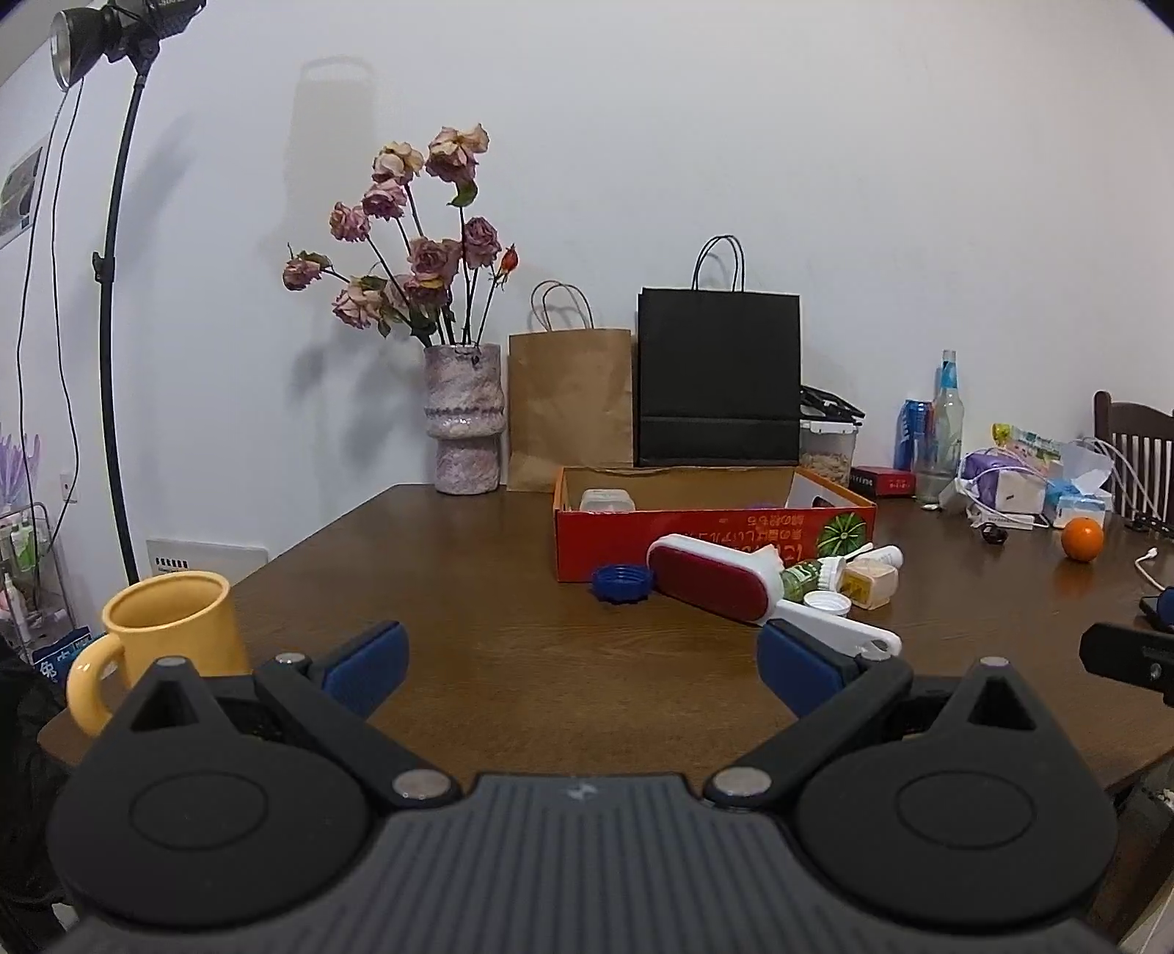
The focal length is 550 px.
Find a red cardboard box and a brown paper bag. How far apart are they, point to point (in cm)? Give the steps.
Red cardboard box: at (739, 525), depth ≈ 50.2 cm
Brown paper bag: at (569, 379), depth ≈ 87.0 cm
Difference across the image ≈ 27.2 cm
Depth difference = 87.0 − 50.2 = 36.8 cm
Distance = √(difference across the image² + depth difference²) = √(27.2² + 36.8²) = 45.8 cm
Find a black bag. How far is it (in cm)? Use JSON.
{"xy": [715, 385], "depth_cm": 80.8}
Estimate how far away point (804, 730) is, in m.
0.071
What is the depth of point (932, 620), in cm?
39.9
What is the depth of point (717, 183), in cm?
83.2
